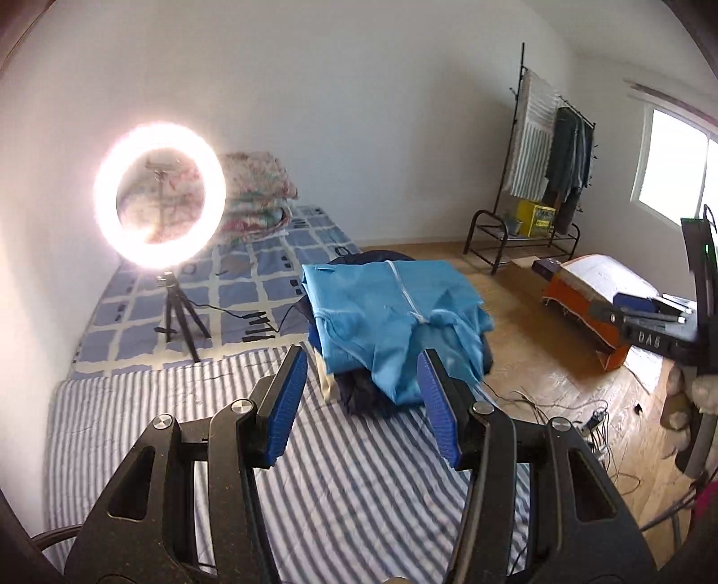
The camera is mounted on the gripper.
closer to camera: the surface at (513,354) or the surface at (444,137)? The surface at (513,354)
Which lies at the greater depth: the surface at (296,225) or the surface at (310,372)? The surface at (296,225)
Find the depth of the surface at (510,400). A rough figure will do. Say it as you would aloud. One hundred one centimetres
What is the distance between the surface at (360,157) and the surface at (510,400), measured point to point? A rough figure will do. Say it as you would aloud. One hundred fifty centimetres
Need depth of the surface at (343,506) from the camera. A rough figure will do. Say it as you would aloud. Thirty-six centimetres
